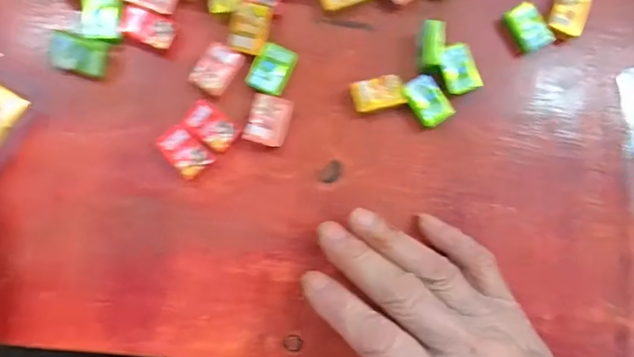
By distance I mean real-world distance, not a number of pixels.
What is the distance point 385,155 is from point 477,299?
0.085 meters

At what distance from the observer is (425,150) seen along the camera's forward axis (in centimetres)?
25.5

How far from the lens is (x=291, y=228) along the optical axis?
0.798 ft

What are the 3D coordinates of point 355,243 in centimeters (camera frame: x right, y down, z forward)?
(1.8, 3.1, 22.5)

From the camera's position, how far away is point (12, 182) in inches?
9.08

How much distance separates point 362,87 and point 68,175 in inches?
6.15

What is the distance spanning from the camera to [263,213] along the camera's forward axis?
245mm

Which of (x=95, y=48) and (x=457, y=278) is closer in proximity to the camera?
(x=457, y=278)

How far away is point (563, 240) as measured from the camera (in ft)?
0.847

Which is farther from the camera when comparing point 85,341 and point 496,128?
point 496,128

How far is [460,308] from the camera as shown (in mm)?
210

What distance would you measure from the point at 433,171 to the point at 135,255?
161mm

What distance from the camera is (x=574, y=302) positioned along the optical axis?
25.4cm

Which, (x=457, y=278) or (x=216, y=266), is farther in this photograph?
(x=216, y=266)

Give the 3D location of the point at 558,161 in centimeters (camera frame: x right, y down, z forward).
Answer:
(13.3, -0.9, 26.2)

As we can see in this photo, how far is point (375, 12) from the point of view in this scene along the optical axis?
265 mm

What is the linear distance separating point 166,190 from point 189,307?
0.061 meters

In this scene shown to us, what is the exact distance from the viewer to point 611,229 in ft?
0.854

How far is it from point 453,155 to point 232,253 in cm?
12.8

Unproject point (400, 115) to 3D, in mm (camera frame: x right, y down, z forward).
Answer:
(45, -34, 256)
